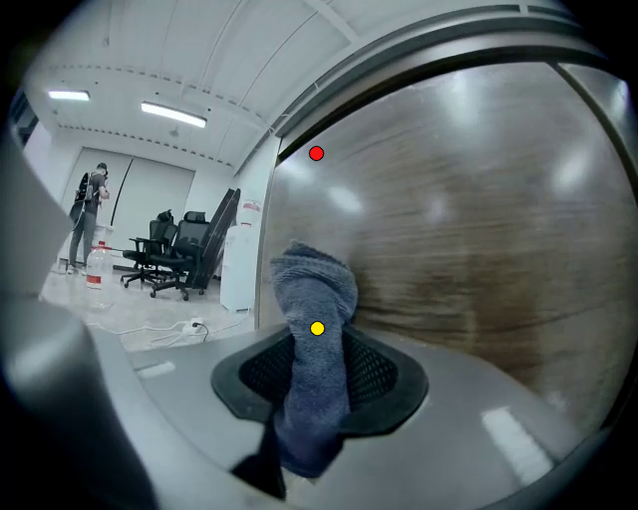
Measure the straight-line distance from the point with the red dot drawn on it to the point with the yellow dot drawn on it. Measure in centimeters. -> 17.2 centimetres
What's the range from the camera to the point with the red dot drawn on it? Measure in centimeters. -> 15.2 centimetres
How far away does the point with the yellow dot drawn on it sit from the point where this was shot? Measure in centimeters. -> 8.2 centimetres
